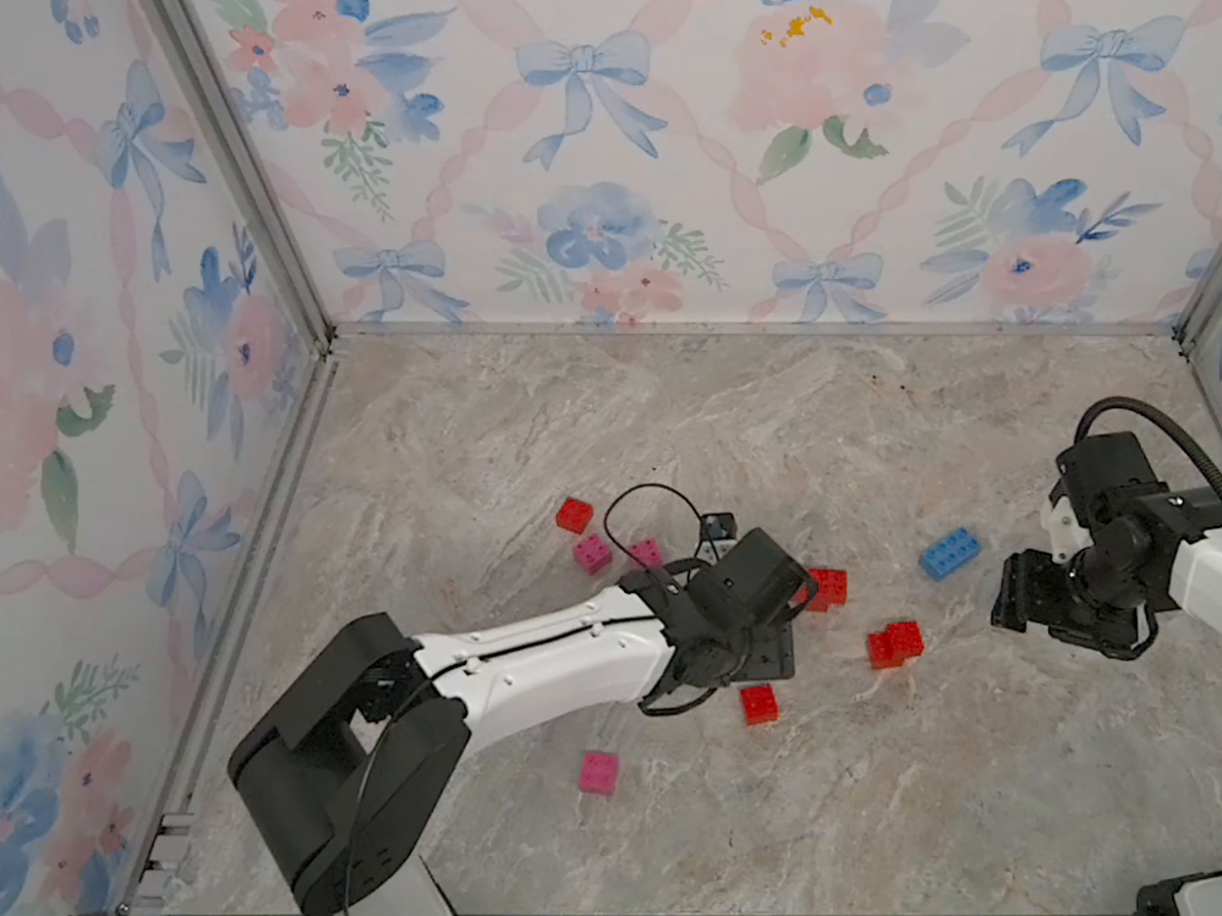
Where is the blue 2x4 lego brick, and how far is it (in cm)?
(949, 554), 99.3 cm
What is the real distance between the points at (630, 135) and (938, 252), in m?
0.42
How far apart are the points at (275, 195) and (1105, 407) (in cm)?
94.7
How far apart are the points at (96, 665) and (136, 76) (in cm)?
55.5
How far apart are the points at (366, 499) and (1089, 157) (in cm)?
93.3
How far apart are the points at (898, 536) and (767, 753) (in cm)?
29.1
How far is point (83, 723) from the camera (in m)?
0.80
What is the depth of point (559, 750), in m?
0.88
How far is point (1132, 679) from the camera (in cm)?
92.8
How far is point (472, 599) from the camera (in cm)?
97.9
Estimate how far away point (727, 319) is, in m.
1.26
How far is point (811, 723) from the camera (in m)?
0.90
